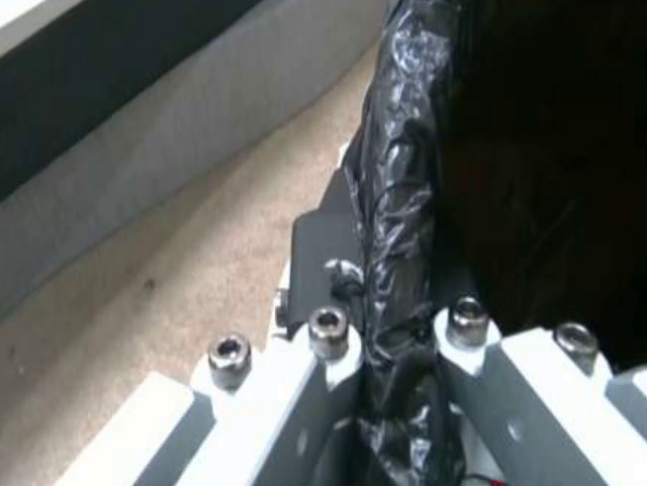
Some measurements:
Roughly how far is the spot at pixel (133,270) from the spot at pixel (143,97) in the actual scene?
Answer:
19.3 cm
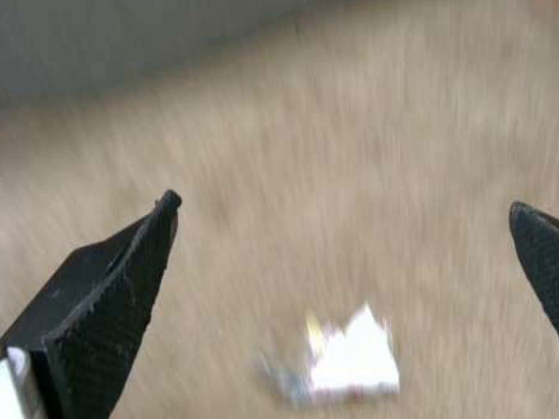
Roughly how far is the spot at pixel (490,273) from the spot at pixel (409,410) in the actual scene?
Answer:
11.0 cm
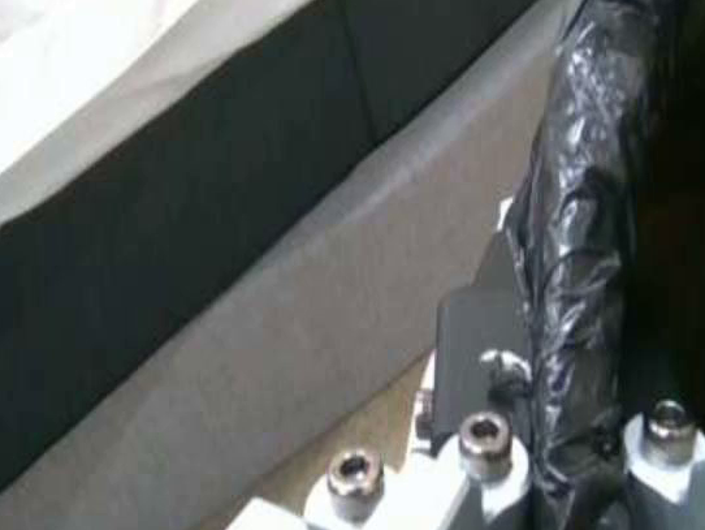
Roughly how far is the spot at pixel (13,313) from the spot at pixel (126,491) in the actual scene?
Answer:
18.6 cm
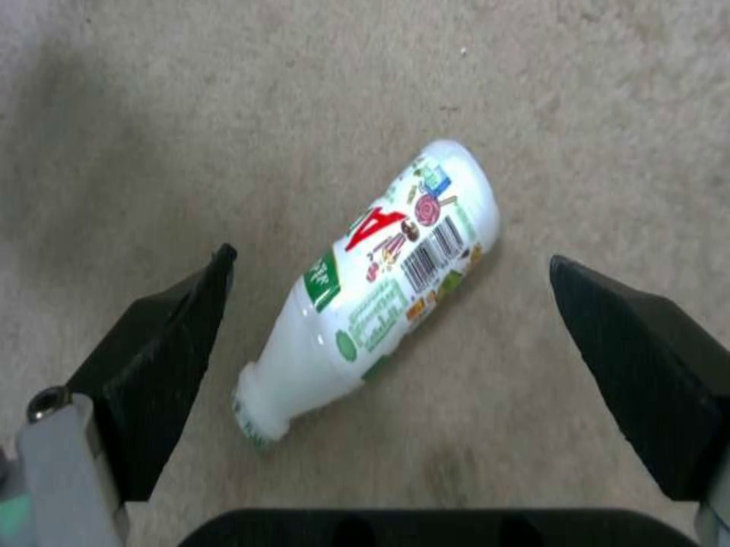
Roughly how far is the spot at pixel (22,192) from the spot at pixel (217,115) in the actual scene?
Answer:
15.2 cm
